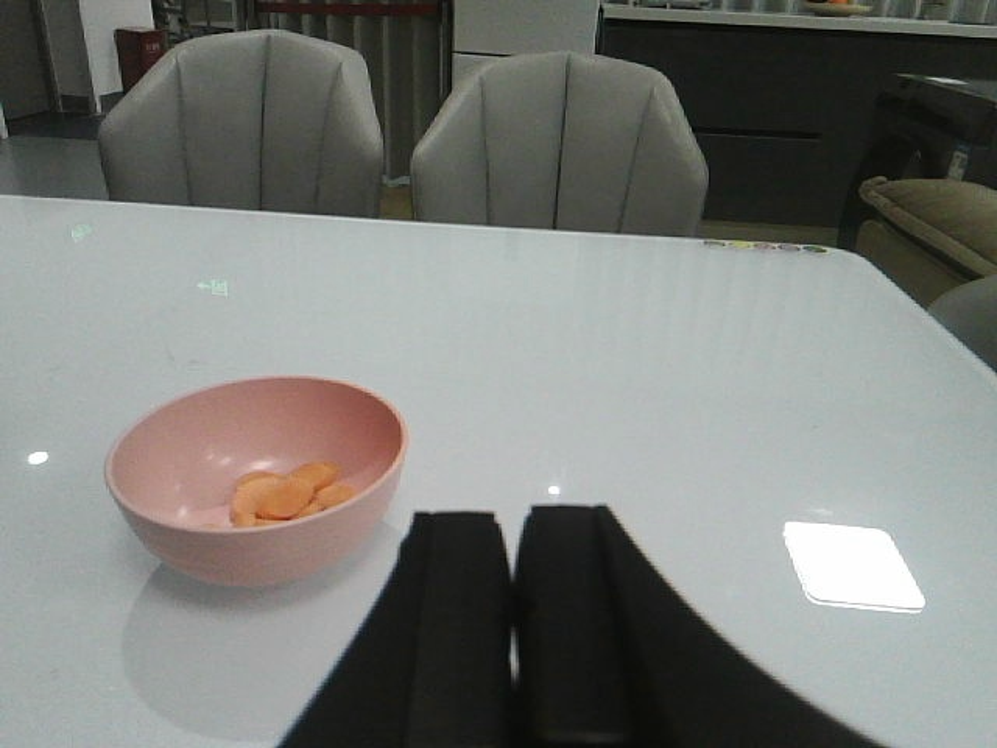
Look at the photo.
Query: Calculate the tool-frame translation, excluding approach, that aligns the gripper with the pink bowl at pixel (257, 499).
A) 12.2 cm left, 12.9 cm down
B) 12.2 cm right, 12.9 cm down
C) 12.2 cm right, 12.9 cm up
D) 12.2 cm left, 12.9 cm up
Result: A) 12.2 cm left, 12.9 cm down
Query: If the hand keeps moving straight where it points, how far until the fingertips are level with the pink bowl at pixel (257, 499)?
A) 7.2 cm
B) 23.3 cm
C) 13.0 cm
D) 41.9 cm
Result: B) 23.3 cm
